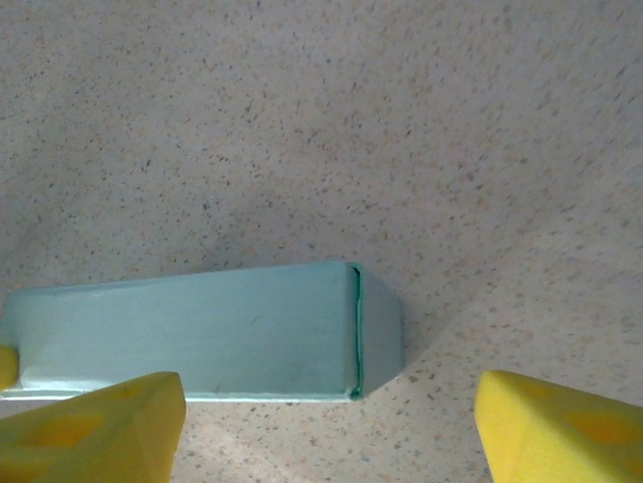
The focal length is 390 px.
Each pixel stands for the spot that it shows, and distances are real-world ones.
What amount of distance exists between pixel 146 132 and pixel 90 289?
0.182m

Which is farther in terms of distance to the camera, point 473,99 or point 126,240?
point 126,240

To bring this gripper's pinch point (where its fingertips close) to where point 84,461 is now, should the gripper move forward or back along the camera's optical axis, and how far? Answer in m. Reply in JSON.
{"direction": "back", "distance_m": 0.035}

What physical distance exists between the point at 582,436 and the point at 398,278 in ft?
0.512

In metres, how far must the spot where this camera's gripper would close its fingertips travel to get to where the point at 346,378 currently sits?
0.024

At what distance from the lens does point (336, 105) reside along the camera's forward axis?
251 mm

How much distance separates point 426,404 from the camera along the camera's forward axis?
0.201 meters

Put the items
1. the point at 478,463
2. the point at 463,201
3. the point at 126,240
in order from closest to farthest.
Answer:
1. the point at 478,463
2. the point at 463,201
3. the point at 126,240

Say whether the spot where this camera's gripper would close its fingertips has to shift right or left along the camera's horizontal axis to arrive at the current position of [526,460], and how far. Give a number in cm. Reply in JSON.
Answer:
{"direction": "right", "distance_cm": 3.6}

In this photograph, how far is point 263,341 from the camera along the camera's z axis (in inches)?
4.91

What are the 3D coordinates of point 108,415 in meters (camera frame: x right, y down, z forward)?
(-0.039, 0.031, 0.071)

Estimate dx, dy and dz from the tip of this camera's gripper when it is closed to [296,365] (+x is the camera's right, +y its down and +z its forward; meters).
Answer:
(-0.009, 0.002, 0.027)

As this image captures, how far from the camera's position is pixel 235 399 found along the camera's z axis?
12.5 centimetres

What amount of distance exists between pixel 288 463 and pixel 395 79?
23.3 centimetres

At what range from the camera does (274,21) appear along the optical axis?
27.9cm

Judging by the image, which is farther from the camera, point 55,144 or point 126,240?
point 55,144

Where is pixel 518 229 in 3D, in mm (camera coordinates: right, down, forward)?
(102, -8, 205)

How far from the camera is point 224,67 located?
28.5 centimetres

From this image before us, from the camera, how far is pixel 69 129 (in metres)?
0.321

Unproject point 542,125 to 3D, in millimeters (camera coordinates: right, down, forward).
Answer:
(119, -65, 211)

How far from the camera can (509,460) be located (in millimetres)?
78

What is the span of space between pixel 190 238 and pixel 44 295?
112mm

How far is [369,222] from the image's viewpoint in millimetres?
230

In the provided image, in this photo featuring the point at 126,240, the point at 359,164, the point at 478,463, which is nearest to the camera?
the point at 478,463

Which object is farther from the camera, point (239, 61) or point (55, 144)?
point (55, 144)

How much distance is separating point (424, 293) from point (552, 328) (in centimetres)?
6.3

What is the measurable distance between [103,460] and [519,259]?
197mm
